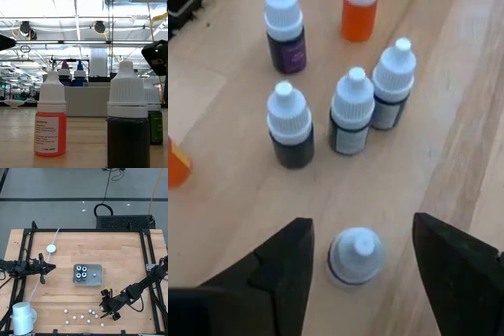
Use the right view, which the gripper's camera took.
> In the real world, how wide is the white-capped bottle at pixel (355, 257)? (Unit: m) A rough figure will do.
I'd put it at 0.02 m.
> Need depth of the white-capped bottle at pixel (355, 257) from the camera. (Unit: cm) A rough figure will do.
9 cm from the camera.
